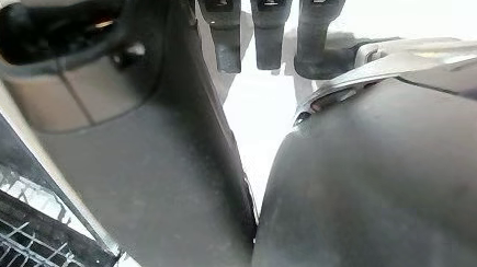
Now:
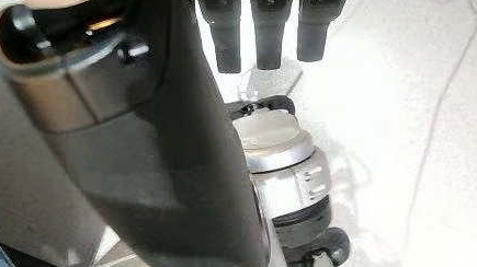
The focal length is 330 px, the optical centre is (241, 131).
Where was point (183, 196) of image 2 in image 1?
on the gripper
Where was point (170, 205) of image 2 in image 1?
on the gripper
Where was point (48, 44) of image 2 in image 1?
on the gripper
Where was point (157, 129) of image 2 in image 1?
on the gripper
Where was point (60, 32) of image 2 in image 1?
on the gripper
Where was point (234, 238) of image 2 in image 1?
on the gripper
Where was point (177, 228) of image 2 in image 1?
on the gripper
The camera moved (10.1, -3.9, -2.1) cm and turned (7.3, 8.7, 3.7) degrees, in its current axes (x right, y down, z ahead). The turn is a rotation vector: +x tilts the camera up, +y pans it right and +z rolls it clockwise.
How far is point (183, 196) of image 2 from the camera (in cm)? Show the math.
Match in image 1: it moves with the camera, so can't triangulate
Depth by eye ≈ 7.0 cm
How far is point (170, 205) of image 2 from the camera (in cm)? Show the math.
Match in image 1: it moves with the camera, so can't triangulate
Depth by eye ≈ 7.0 cm
